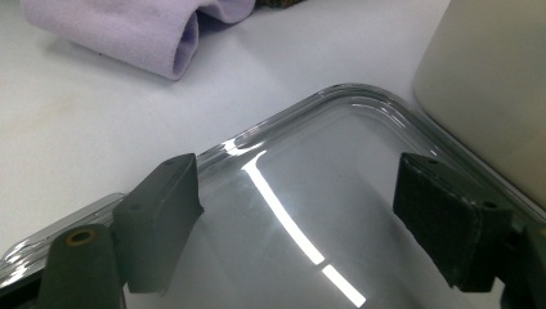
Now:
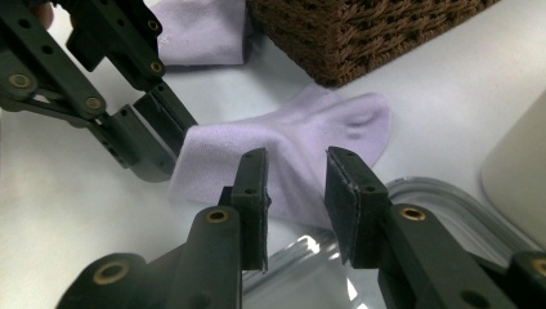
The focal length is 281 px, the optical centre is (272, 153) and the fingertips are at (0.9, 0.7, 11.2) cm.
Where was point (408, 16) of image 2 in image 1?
out of view
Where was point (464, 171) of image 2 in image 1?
[399, 81]
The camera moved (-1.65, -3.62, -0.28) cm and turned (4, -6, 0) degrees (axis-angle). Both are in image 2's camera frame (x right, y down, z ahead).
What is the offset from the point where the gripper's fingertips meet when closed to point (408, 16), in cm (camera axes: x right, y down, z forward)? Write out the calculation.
Same point in image 1: out of view, so can't triangulate
Depth ≈ 16.8 cm
Right of the camera = (x - centre x) * depth / focal length = (408 - 272) * 16.8 / 281 = 8.1 cm
Down from the camera = (y - centre y) * depth / focal length = (16 - 153) * 16.8 / 281 = -8.2 cm
Offset = (right, down, depth) - fingertips = (8.1, -8.2, 16.8) - (0.9, 0.7, 11.2) = (7.2, -8.9, 5.6) cm
Would the fingertips close on that exact spot? no
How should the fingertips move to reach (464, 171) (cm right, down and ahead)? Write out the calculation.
Same point in image 1: (399, 81)
Lens distortion: small
Corrected for the turn = (399, 81) rotated by (-4, 6, 0) degrees = (434, 98)
Parallax in y = 98 - 171 = -73 px
Pixels from centre = 98 - 153 = -55 px
Depth = (focal length * move down - pixels from centre * move ahead) / parallax = (281 * (-3.62) - (-55) * (-0.28)) / (-73) = (-1017.22 - 15.4) / (-73) = -1032.62 / (-73) = 14.1 cm
Right of the camera = (x - centre x) * depth / focal length = (464 - 272) * 14.1 / 281 = 9.6 cm
Down from the camera = (y - centre y) * depth / focal length = (171 - 153) * 14.1 / 281 = 0.9 cm
Offset = (right, down, depth) - fingertips = (9.6, 0.9, 14.1) - (0.9, 0.7, 11.2) = (8.7, 0.2, 2.9) cm
Would the fingertips close on that exact spot? no
